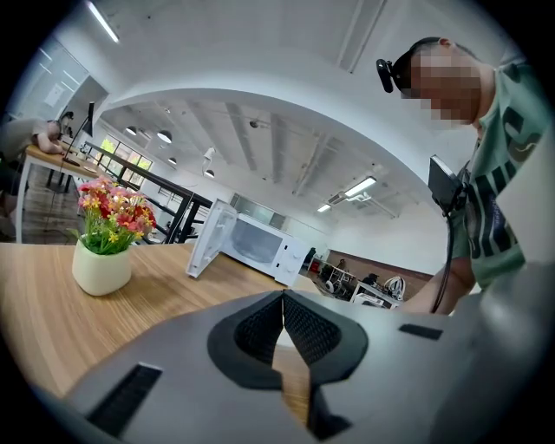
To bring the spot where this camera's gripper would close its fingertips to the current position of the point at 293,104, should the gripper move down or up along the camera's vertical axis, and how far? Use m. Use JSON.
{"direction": "up", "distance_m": 1.191}

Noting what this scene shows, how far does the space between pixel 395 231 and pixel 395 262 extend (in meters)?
0.840

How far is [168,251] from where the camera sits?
394 mm

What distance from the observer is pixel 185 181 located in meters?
5.281

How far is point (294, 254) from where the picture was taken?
64.3 cm

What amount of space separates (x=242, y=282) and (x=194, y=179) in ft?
21.746

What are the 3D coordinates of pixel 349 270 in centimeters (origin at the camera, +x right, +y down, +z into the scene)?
(245.0, 161.3, 411.8)

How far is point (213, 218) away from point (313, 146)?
12.234ft

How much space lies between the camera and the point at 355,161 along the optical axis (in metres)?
2.833

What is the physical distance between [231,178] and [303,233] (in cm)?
425.6

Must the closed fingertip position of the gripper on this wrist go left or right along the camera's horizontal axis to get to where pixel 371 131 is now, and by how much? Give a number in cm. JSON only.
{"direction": "right", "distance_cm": 89.6}

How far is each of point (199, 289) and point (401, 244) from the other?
12.707 feet

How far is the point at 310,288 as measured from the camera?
2.536 feet

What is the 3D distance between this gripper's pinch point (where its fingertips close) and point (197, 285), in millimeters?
341

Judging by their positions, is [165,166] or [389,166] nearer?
[389,166]

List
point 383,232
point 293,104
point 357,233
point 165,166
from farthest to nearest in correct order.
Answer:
point 165,166 → point 357,233 → point 383,232 → point 293,104

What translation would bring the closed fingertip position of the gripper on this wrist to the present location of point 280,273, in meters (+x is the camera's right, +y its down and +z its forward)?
(-0.004, 0.192, 0.525)

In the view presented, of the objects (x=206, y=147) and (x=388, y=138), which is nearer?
(x=388, y=138)

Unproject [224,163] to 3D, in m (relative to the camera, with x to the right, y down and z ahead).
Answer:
(-2.757, -3.059, 5.857)

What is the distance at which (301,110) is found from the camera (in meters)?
1.011

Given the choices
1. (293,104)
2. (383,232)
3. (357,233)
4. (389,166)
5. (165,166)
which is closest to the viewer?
(293,104)

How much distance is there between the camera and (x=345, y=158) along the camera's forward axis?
2910 mm

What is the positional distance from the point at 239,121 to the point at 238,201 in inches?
129.13

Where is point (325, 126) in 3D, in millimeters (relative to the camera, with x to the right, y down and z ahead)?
(452, -977, 1072)

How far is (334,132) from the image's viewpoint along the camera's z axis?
1.098m

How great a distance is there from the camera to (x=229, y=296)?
35.1cm

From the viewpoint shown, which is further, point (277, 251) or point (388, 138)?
point (388, 138)
